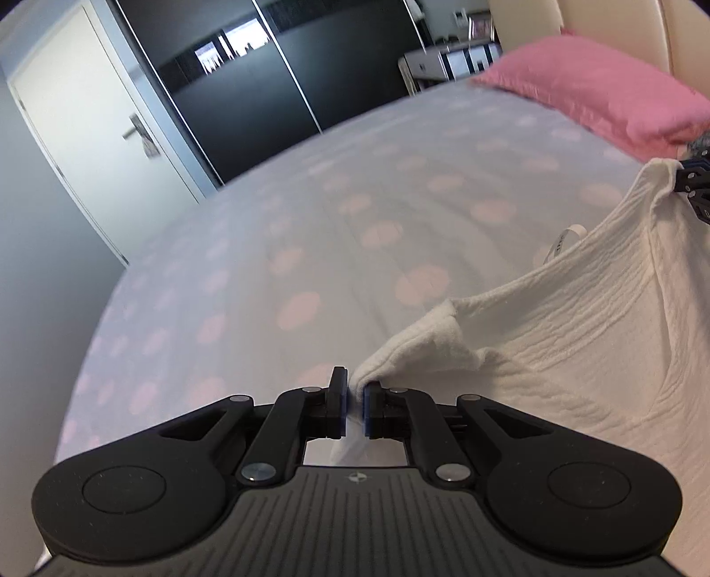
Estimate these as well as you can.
Compute the norm of the vector from the surface at x=173, y=389 to the surface at x=388, y=30. (in cm) Return JSON.
Answer: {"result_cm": 234.5}
camera to the surface at x=197, y=329 distance pls
(in cm) Return JSON.
Answer: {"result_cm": 54.5}
the depth at the surface at x=341, y=260? (in cm) Return JSON.
Answer: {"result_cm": 52.1}
